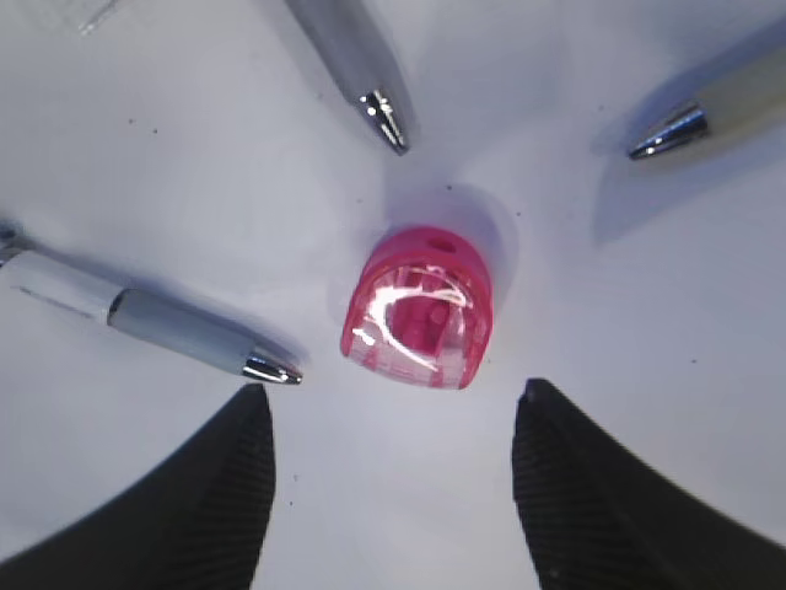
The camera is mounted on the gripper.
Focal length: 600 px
[request] How far are the tips of the gripper jaws from the pen at [730, 103]?
[reply] 94 mm.
[request] From the tips of the fingers, how far is it to the pink sharpener at [419, 322]?
[reply] 32 mm.
